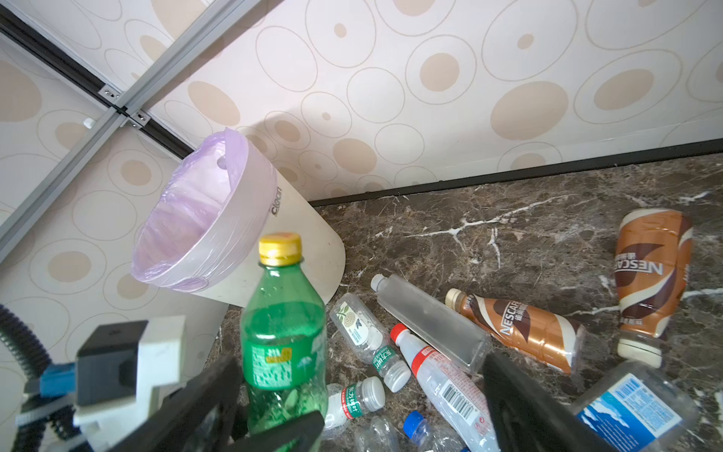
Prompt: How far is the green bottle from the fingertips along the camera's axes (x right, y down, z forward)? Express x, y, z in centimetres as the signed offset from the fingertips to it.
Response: (-5.1, 1.5, 7.4)

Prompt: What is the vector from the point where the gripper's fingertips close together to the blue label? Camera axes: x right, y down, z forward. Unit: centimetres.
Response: (25.6, 12.2, 14.5)

